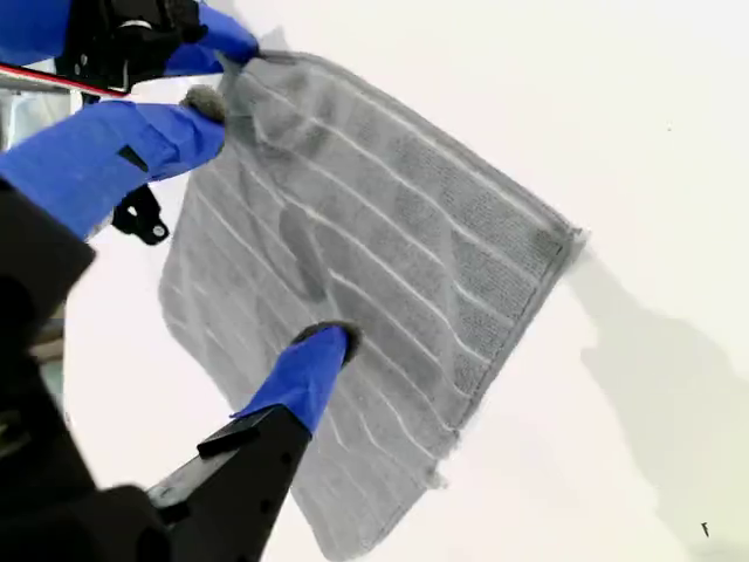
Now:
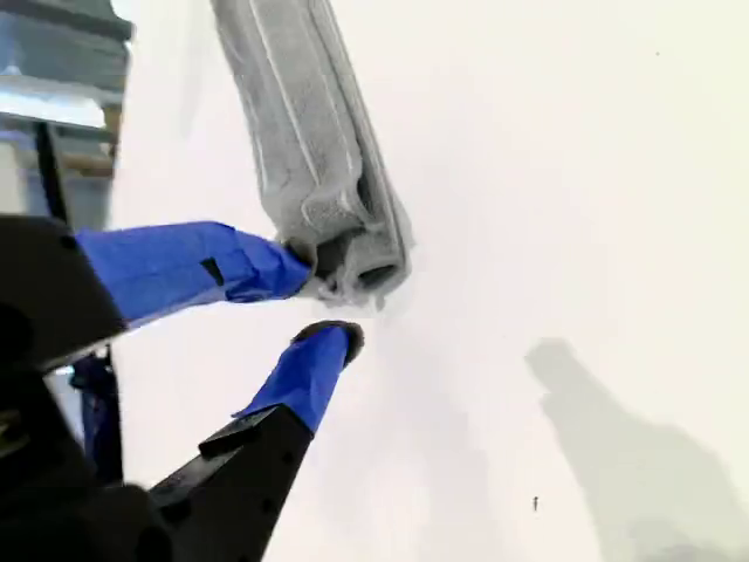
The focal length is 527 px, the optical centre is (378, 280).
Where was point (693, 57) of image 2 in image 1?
[718, 123]
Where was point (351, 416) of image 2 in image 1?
[460, 520]
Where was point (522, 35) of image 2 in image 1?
[542, 134]
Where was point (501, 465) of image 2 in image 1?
[656, 517]
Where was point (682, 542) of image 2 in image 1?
out of view
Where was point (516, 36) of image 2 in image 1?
[536, 136]
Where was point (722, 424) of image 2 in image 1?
out of view
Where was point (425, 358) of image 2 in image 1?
[531, 439]
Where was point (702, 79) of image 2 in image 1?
[733, 137]
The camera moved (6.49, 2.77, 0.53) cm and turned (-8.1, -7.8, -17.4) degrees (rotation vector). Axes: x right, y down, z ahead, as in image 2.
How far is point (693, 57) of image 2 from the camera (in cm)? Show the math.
Match in image 1: (718, 123)
Lens distortion: small
Without the rotation = (718, 123) rotated by (8.1, 7.8, 17.4) degrees = (898, 157)
Parallax in x = 898 - 693 = 205 px
Pixels from centre = 898 - 378 = 520 px
Depth = (focal length * move right - pixels from centre * move ahead) / parallax = (527 * 6.49 - 520 * 0.53) / 205 = (3420.23 - 275.6) / 205 = 3144.63 / 205 = 15.3 cm
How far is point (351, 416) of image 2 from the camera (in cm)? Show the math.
Match in image 1: (460, 520)
Lens distortion: small
Without the rotation = (460, 520) rotated by (8.1, 7.8, 17.4) degrees = (465, 463)
Parallax in x = 465 - 351 = 114 px
Pixels from centre = 465 - 378 = 87 px
Depth = (focal length * move right - pixels from centre * move ahead) / parallax = (527 * 6.49 - 87 * 0.53) / 114 = (3420.23 - 46.11) / 114 = 3374.12 / 114 = 29.6 cm
